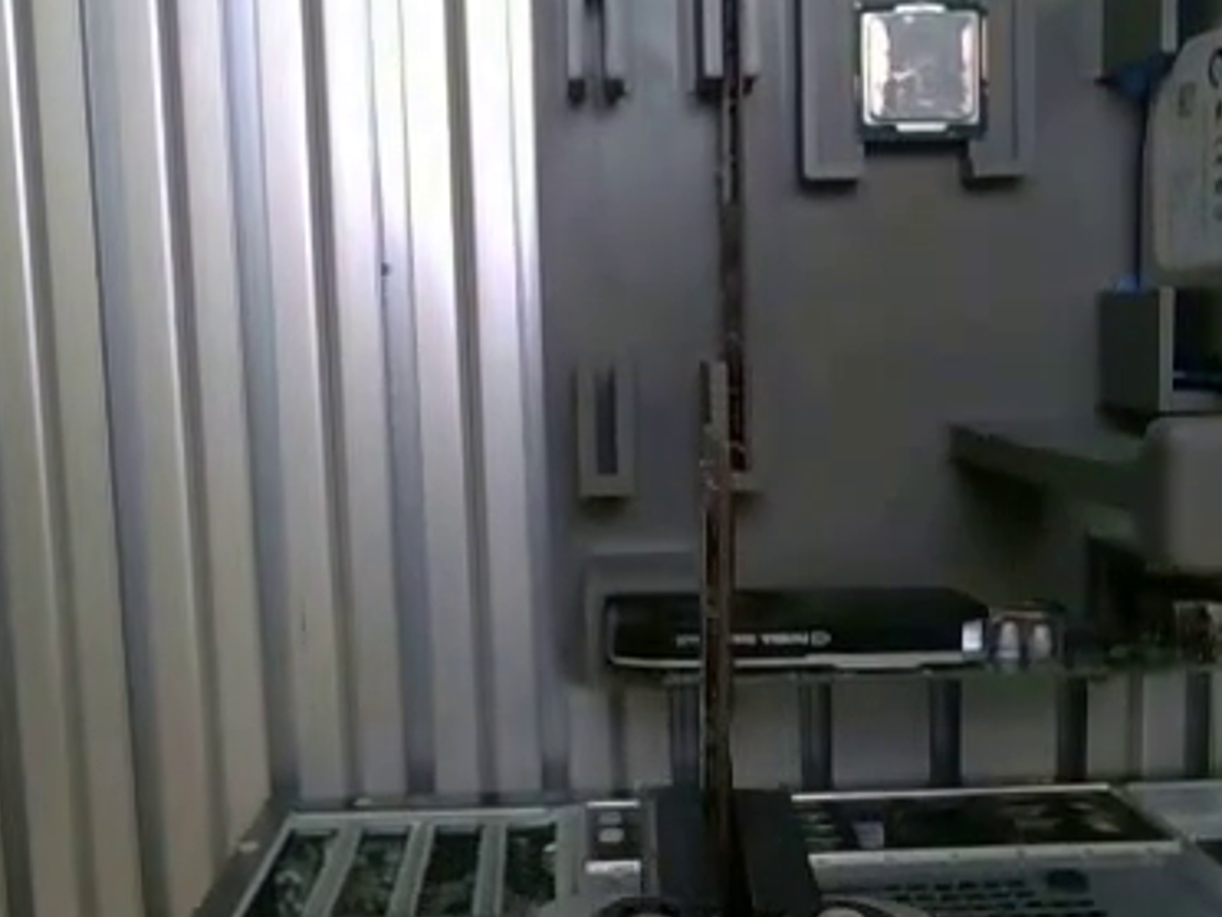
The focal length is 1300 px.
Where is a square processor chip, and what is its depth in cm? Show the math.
Position in the image: (924, 70)
Endpoints: (921, 4), (921, 136)
Apparent size = 136 - 4 = 132 px
True size ≈ 3.5 cm
Distance = focal length · true size / apparent size = 1300 · 3.5 / 132 = 34.5 cm
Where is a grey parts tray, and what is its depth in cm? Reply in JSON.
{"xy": [882, 399], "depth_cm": 37.1}
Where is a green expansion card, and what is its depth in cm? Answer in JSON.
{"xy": [1177, 635], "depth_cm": 31.8}
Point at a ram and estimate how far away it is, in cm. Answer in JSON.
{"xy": [730, 264], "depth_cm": 36.2}
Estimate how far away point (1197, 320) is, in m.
0.337
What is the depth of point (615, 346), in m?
0.366
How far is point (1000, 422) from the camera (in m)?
0.372
